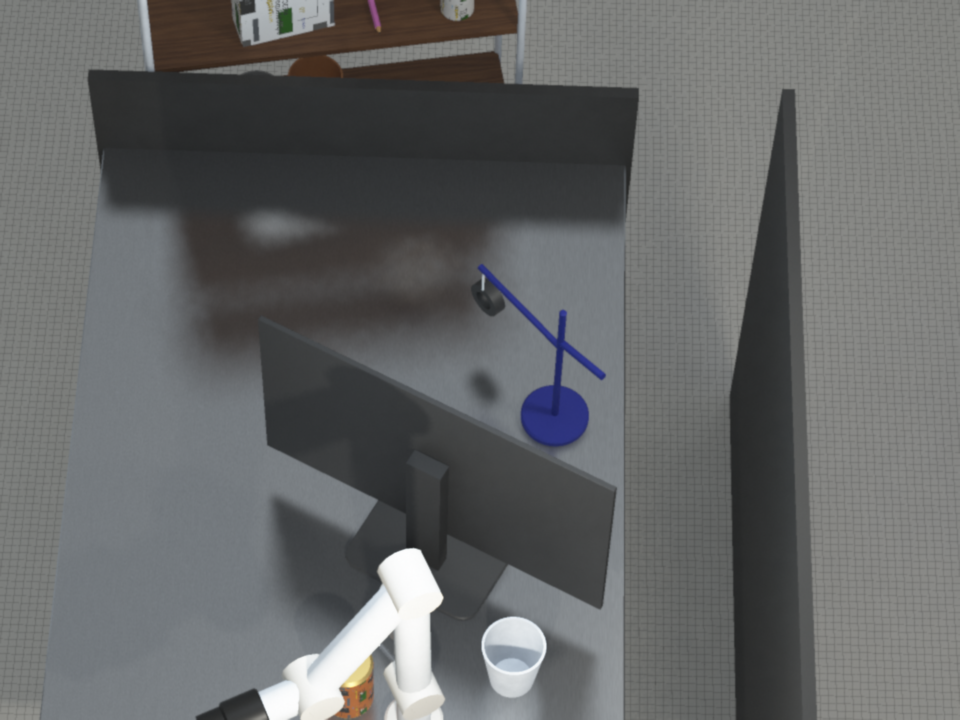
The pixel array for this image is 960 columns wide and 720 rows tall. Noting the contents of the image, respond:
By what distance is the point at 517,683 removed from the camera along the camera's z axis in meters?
4.398

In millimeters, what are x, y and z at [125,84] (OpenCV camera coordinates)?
(-552, -429, 4812)

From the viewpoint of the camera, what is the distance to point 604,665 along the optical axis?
4485mm

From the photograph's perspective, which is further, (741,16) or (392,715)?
(741,16)

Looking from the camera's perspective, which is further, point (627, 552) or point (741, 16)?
point (741, 16)

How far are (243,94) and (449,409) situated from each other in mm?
846

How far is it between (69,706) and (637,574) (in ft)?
4.259

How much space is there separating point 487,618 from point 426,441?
348mm

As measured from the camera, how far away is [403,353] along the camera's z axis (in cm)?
476.1

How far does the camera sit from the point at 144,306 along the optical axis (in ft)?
15.738

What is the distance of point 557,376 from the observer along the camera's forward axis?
180.86 inches

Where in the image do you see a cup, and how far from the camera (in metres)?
[513,655], 4.477 metres

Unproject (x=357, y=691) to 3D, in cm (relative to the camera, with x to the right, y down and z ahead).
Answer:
(-17.3, 46.8, 435.9)

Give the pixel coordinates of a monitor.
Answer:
(435, 478)

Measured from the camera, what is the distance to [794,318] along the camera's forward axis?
458.4 centimetres

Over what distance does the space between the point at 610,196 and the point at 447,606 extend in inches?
30.95

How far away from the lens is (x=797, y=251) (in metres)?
4.648

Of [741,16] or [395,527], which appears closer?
[395,527]

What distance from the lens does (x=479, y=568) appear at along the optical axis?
4554 millimetres
